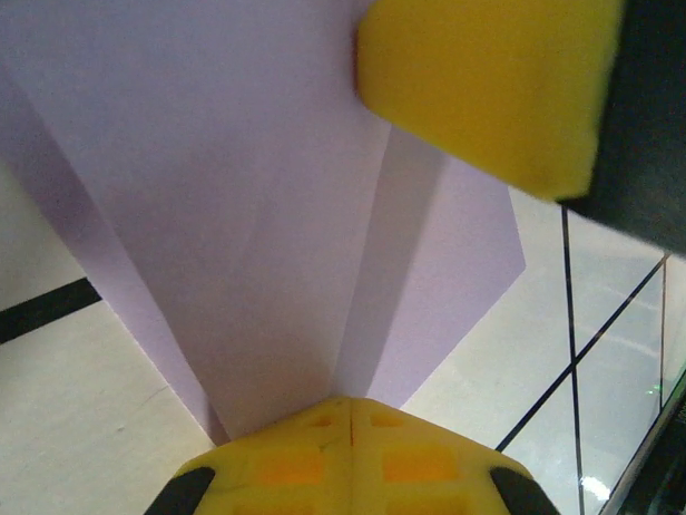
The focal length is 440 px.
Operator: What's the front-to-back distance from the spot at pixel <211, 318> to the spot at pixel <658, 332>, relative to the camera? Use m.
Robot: about 0.164 meters
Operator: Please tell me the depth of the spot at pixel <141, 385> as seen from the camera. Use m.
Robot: about 0.067 meters
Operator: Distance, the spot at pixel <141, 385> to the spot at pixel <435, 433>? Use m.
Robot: about 0.049 meters
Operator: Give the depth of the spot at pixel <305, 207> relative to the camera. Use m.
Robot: about 0.080 meters
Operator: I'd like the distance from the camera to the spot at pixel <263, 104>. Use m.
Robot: about 0.070 meters
